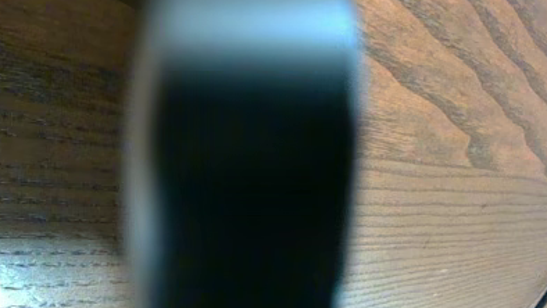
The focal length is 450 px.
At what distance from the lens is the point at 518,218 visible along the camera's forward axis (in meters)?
0.251

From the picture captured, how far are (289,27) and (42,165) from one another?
2.04 inches

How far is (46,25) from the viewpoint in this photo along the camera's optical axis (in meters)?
0.061

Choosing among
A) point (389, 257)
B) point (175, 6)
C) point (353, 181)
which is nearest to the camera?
point (175, 6)

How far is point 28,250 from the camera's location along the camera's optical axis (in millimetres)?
77

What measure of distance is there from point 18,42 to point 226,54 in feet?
0.113

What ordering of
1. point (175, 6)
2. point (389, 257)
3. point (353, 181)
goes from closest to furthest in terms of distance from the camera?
point (175, 6)
point (353, 181)
point (389, 257)

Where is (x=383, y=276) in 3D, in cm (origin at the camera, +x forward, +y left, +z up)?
(18.1, -4.2, -4.8)

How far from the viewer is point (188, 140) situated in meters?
0.084

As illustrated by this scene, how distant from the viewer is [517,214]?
24.7 cm

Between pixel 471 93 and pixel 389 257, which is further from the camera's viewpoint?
pixel 389 257

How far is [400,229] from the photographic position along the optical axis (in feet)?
0.551

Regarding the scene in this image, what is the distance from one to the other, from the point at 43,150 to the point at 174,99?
0.077 ft

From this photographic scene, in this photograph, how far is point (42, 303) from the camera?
0.277 ft

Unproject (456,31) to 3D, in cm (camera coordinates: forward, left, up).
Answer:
(12.7, -4.9, 3.3)

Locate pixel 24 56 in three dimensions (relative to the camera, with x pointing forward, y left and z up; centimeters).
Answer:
(6.1, 3.6, 1.4)

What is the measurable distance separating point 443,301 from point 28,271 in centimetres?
21.8

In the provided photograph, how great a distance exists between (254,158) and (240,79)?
0.018 metres

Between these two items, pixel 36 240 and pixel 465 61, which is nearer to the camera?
pixel 36 240

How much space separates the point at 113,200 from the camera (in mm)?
83

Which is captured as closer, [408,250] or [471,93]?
[471,93]

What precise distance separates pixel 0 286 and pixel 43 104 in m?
0.036

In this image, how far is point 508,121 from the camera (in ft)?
0.589
